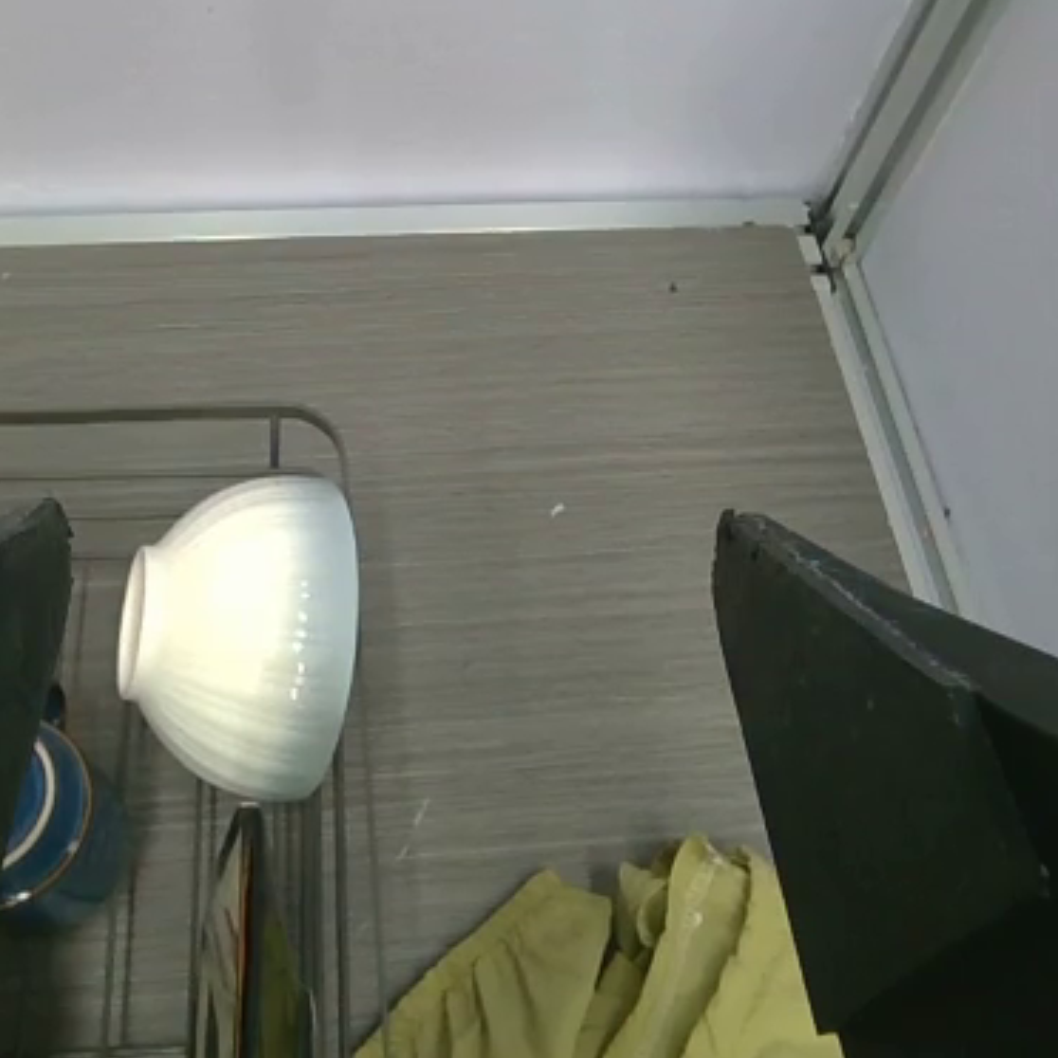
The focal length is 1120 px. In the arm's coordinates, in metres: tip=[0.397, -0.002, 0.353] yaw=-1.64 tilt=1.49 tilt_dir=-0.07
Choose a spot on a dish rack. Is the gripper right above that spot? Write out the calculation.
Dish rack: at (89, 1002)
Spot straight below the gripper: (380, 955)
Error right in the image ≈ -0.107 m
Error up in the image ≈ -0.016 m
Image right, in the arm's axes = (cos(yaw), sin(yaw)) = (cos(-1.64), sin(-1.64)) = (-0.069, -0.998)
Image up, in the arm's axes = (-sin(yaw), cos(yaw)) = (0.998, -0.069)
Move = error right × image right + error up × image up = -0.107 × (-0.069, -0.998) + (-0.016) × (0.998, -0.069) = (-0.009, 0.108) m
Goal = tip + move = (0.397, -0.002) + (-0.009, 0.108) = (0.388, 0.106) m
Length of the move = √((-0.009)² + 0.108²) = 0.108 m
Lined up (within 0.02 m)? 0.108 ≥ 0.02, so no
